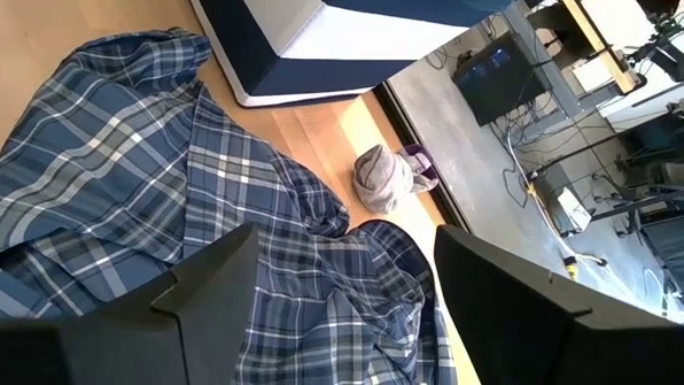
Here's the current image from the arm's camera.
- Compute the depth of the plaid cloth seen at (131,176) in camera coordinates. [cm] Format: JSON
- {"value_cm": 22.6}
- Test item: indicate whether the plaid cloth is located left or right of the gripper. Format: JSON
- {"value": "left"}
